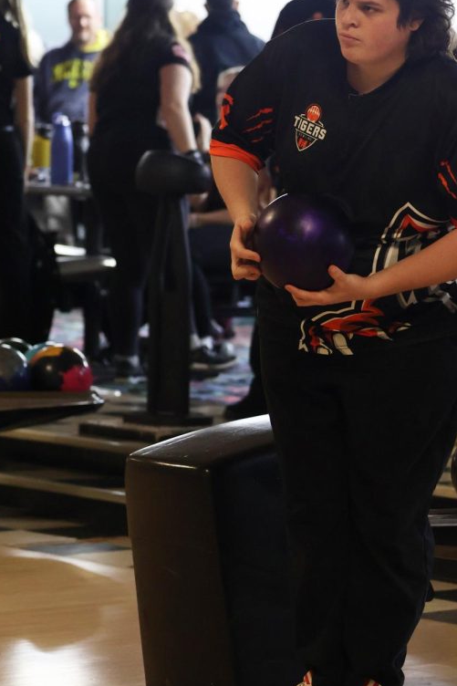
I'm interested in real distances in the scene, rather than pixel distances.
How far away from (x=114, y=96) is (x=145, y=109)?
0.13 m

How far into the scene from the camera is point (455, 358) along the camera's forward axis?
495 centimetres

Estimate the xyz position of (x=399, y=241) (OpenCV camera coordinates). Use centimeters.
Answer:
(28, -17, 484)

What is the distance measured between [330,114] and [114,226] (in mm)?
7014

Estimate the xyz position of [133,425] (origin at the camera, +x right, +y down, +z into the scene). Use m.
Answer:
(-0.30, 0.26, 9.34)

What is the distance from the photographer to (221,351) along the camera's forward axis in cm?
1303

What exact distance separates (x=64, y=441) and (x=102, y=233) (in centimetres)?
598

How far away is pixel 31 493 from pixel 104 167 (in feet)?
9.14

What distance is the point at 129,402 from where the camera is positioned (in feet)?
35.7

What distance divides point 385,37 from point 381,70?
0.36ft

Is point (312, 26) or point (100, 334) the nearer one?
point (312, 26)

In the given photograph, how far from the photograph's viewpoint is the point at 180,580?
543 cm

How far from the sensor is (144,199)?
11692 millimetres

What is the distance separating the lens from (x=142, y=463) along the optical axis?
551cm

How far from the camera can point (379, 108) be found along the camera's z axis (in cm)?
484

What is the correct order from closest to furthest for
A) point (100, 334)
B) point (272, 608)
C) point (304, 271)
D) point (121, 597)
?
point (304, 271) < point (272, 608) < point (121, 597) < point (100, 334)

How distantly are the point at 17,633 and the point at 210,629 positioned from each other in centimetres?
117

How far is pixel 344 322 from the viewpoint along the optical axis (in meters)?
4.83

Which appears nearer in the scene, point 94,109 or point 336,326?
point 336,326

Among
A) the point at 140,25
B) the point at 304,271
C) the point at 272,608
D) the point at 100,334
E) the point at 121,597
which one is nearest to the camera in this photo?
the point at 304,271

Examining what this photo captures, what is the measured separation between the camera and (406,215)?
190 inches

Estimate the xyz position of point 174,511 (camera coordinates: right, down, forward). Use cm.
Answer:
(-10, 31, 542)

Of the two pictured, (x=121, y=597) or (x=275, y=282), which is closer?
(x=275, y=282)
